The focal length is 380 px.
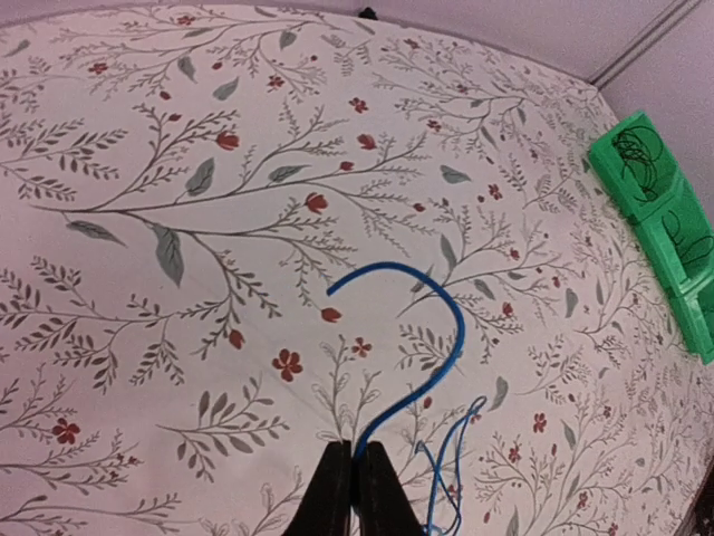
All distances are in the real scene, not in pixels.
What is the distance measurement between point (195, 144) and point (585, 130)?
0.530 m

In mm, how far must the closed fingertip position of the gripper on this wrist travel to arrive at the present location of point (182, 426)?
118

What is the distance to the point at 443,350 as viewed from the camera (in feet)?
0.794

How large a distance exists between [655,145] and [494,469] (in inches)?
21.72

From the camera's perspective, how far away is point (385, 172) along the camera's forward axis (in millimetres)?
279

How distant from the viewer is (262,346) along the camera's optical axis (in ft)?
0.654

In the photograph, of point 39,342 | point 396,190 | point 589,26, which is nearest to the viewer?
point 39,342

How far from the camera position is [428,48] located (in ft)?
1.248

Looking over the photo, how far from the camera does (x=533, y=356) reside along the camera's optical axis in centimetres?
27.1

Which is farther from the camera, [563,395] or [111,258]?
[563,395]

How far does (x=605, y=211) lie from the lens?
0.408 meters

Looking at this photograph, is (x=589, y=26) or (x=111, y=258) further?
(x=589, y=26)

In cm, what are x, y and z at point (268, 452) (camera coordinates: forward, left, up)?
(17.9, 4.5, -9.9)

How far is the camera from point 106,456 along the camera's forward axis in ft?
0.477

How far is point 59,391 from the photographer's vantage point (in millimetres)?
147

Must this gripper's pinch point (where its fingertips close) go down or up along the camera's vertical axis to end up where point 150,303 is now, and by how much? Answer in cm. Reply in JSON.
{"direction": "up", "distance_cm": 3.0}

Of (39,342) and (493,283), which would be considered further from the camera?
(493,283)

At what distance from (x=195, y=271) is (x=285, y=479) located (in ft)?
0.403

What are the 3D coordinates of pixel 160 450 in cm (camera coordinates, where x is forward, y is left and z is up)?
(15.8, 9.7, -9.4)

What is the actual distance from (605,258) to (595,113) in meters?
0.329

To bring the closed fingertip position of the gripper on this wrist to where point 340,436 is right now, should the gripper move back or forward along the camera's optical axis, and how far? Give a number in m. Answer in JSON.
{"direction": "forward", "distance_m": 0.103}

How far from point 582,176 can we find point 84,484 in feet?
1.809

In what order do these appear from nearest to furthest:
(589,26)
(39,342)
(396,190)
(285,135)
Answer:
(39,342) → (285,135) → (396,190) → (589,26)

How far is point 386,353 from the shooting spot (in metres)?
0.226

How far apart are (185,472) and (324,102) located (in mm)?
271

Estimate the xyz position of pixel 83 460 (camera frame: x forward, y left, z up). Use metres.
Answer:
(0.139, 0.135, -0.099)

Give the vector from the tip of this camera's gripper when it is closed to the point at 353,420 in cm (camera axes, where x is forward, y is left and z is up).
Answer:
(10.9, 0.1, -3.7)
